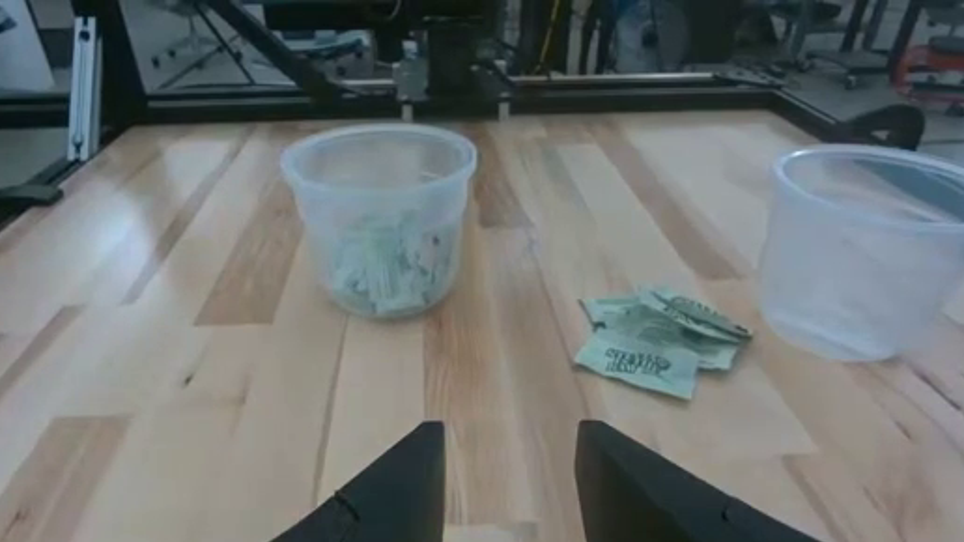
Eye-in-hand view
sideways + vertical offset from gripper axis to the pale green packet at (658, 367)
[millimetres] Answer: Right by 94 millimetres, then down by 68 millimetres
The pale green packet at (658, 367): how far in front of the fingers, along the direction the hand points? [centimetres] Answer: 19.2 centimetres
